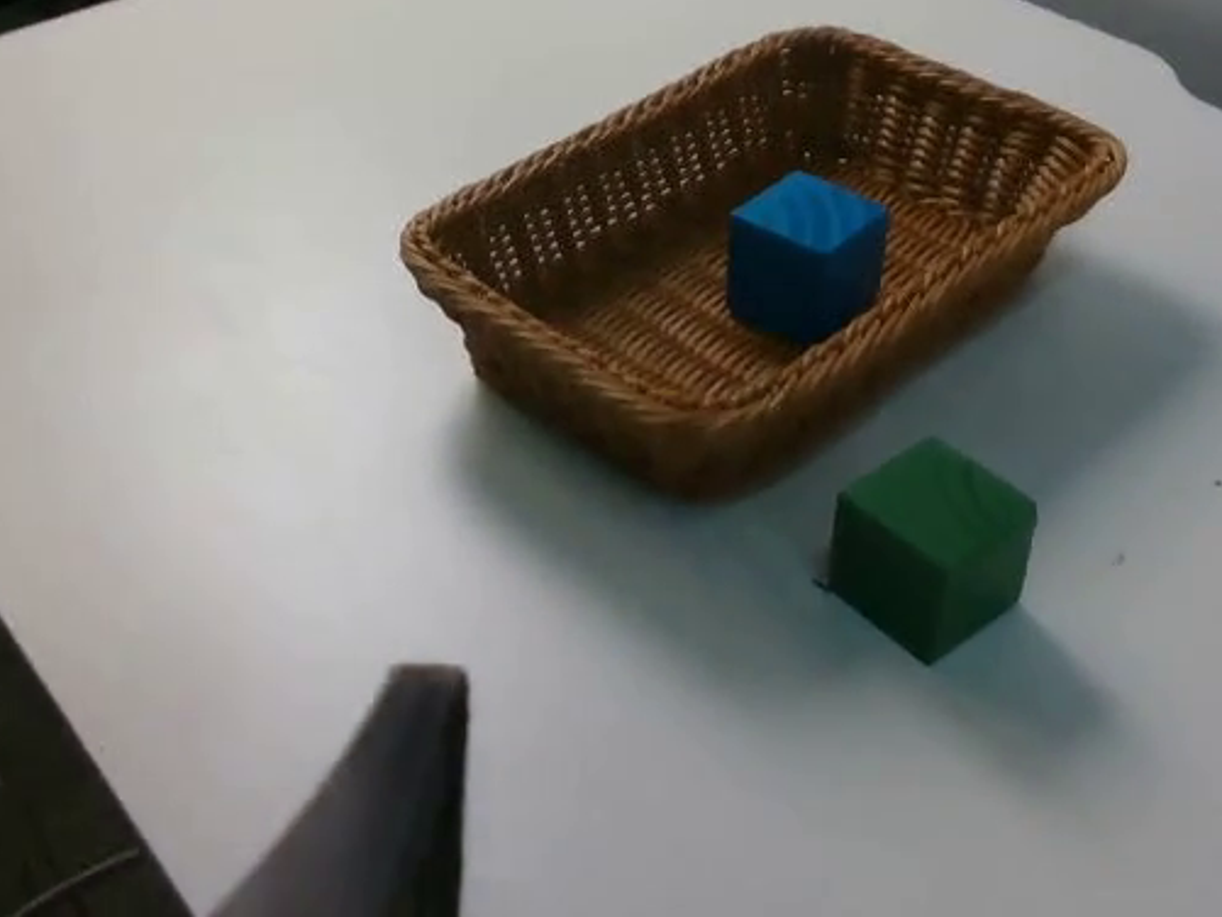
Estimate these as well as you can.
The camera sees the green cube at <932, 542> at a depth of 19.8 inches.
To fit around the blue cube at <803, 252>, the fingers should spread 2.7 inches.
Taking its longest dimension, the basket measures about 11.5 inches.
